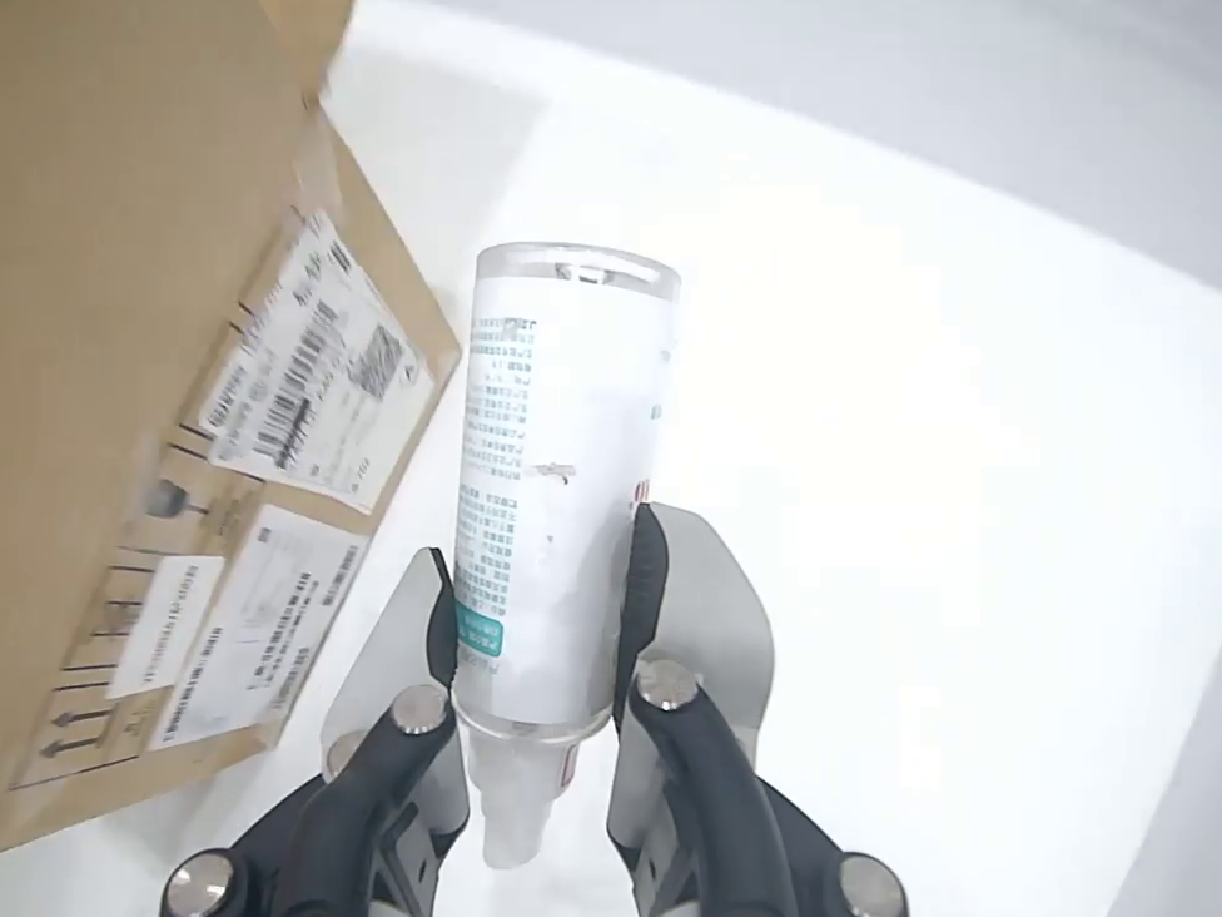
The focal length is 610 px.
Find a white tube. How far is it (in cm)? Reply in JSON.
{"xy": [571, 335], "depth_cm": 10.1}
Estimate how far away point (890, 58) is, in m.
0.314
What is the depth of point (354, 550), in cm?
29.9
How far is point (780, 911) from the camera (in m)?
0.062
